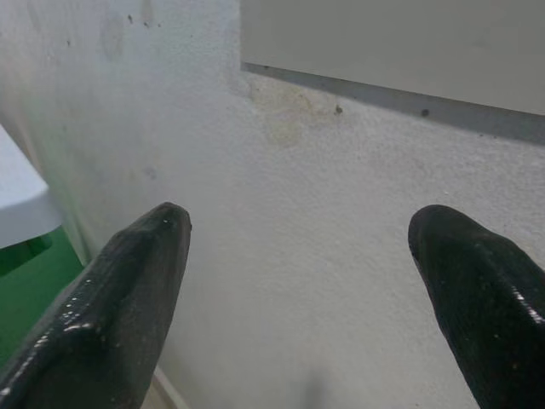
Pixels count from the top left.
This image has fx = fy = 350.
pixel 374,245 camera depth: 21.3 cm
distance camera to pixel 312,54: 20.1 cm
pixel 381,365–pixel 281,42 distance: 22.8 cm
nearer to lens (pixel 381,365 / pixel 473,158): pixel 473,158
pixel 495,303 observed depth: 6.5 cm
